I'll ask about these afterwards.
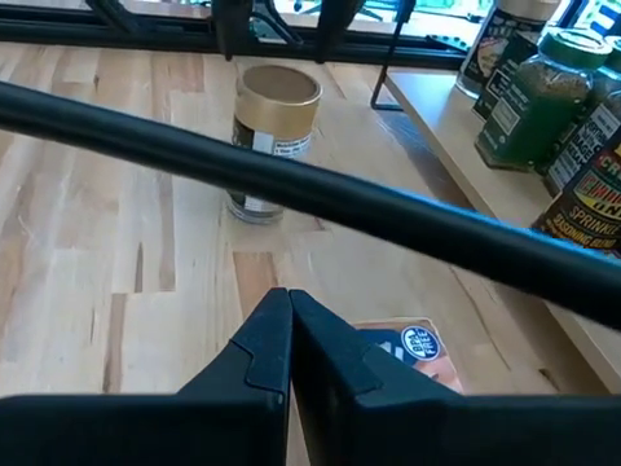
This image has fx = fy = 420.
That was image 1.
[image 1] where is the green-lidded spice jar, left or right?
right
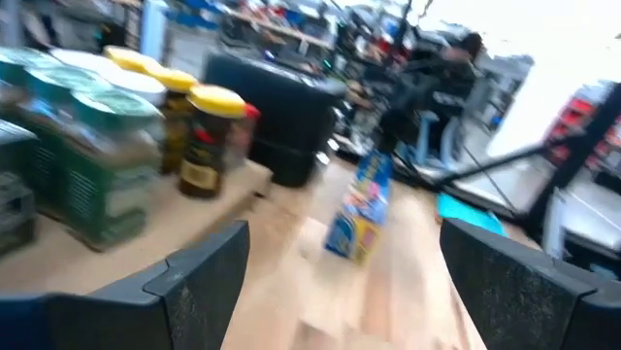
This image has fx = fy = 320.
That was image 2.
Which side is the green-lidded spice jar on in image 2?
left
